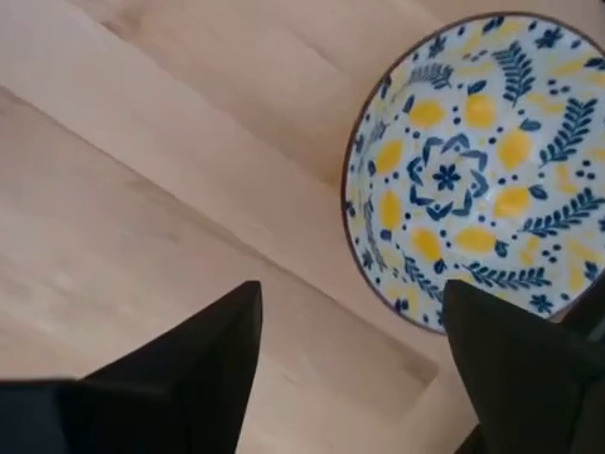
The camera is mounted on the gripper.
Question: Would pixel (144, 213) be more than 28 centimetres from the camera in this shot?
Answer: no

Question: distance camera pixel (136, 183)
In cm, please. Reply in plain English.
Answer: Looking through the camera, pixel (136, 183) is about 18.9 centimetres away.

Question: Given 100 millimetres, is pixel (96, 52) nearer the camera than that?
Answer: no

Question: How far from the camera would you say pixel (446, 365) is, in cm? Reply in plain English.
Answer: The camera sees pixel (446, 365) at a depth of 21.2 centimetres.

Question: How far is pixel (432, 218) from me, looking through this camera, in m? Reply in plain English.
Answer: The estimated depth of pixel (432, 218) from the camera is 0.184 metres.

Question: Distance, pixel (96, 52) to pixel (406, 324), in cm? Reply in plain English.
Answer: distance from pixel (96, 52) to pixel (406, 324) is roughly 19.0 centimetres

